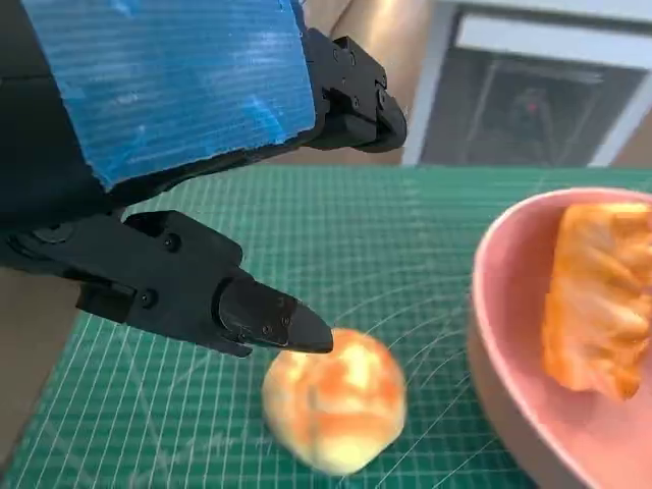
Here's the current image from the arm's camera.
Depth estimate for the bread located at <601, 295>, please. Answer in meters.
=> Estimated at 0.216 meters.
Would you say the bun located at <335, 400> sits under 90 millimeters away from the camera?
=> No.
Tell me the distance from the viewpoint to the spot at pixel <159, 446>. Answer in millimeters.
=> Maybe 226 millimeters.
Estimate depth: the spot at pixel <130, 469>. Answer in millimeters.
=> Maybe 217 millimeters.
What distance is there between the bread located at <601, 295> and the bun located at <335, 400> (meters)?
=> 0.155 meters or so.
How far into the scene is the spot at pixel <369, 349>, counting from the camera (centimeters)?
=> Estimated at 22.3 centimeters.
